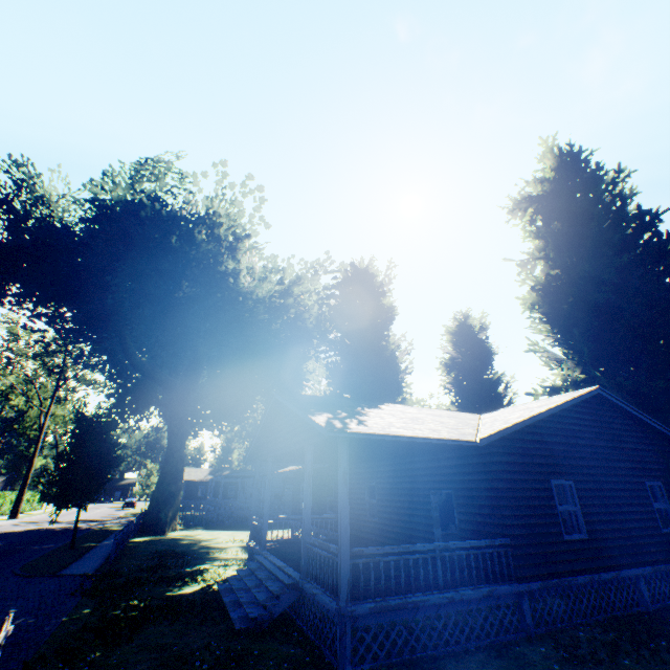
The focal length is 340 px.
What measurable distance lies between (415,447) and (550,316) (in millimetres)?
13885

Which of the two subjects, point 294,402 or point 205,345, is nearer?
point 294,402

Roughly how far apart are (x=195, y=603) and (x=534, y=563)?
32.8ft

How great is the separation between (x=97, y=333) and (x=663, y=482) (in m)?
30.2

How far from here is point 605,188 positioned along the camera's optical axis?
20516mm

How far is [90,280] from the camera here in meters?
21.6

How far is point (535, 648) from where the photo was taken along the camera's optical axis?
7586 millimetres

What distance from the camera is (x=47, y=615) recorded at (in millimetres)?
9336

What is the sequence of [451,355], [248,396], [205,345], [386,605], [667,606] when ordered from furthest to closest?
[248,396] → [451,355] → [205,345] → [667,606] → [386,605]

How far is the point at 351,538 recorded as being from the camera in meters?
16.7

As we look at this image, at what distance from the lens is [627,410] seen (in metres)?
12.6

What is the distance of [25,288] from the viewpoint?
2338 centimetres

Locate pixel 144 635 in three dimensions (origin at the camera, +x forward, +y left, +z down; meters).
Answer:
(8.11, 4.60, 7.29)

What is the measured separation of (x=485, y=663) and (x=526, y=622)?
2107 millimetres

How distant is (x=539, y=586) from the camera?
341 inches

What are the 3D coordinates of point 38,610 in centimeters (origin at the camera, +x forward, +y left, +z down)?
(960, 851, 791)

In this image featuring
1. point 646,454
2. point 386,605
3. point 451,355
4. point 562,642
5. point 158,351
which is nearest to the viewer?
point 386,605

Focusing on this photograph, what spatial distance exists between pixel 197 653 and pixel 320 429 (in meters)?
5.30

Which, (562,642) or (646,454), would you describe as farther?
(646,454)

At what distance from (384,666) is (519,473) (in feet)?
20.1

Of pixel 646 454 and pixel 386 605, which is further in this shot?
pixel 646 454

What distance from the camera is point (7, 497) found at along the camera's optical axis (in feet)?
133

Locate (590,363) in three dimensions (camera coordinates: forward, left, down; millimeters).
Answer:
(16844, -12870, 1448)
